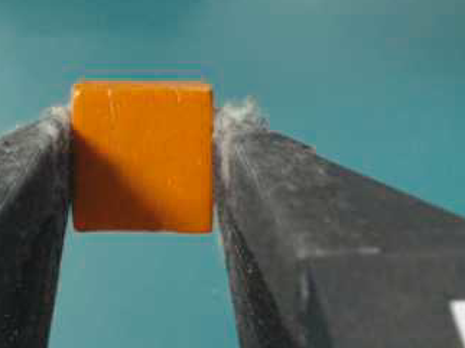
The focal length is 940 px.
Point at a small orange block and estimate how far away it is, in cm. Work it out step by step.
Position in the image: (143, 133)
Opposite edges: (141, 229), (143, 82)
Apparent size = √((143 - 141)² + (229 - 82)²) = 147 px
Actual size ≈ 2.5 cm
Distance = focal length · actual size / apparent size = 940 · 2.5 / 147 = 16.0 cm
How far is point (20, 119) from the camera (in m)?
0.36
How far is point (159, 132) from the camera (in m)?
0.16
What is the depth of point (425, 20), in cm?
37.0
